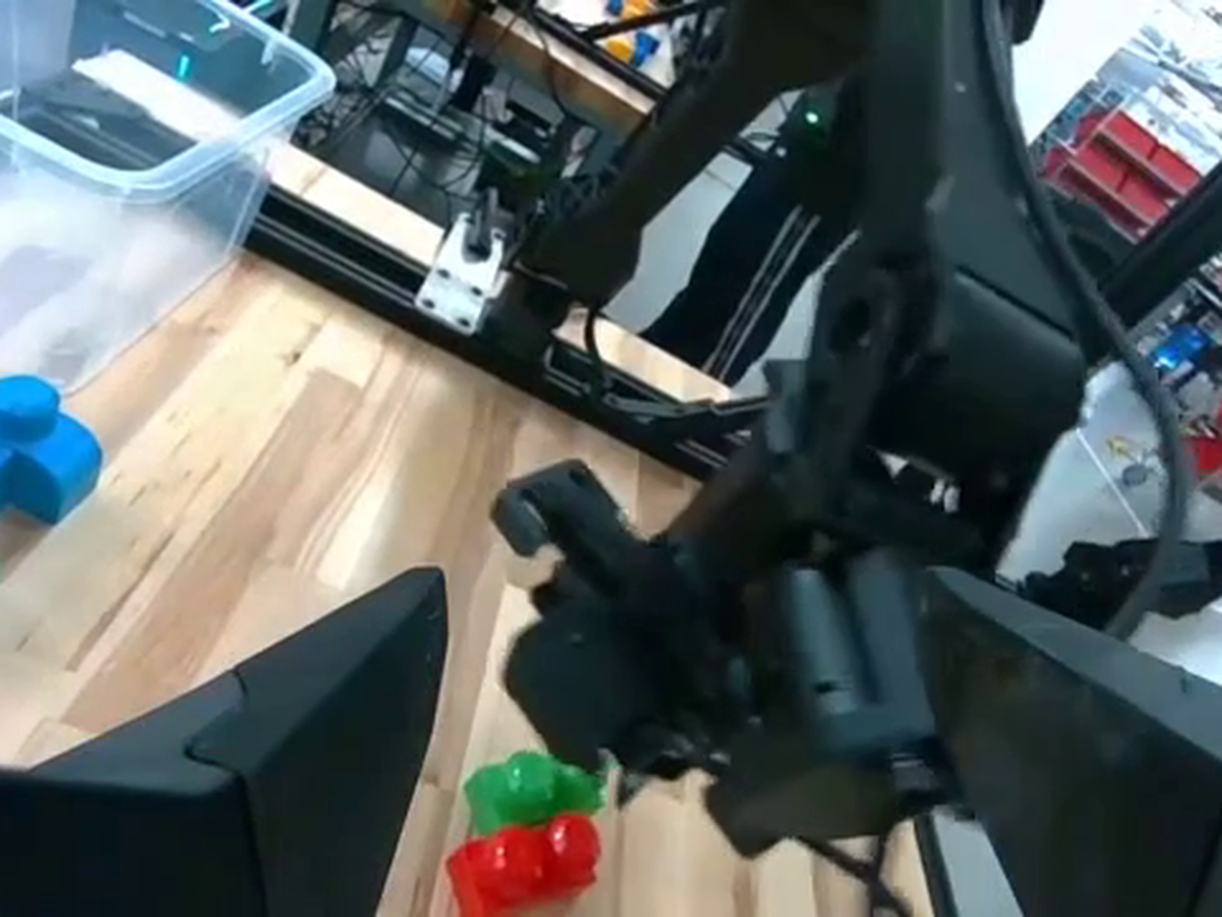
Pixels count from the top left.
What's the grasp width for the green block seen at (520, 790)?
3.2 centimetres
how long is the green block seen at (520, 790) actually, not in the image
6.1 centimetres
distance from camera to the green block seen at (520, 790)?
38.3 centimetres
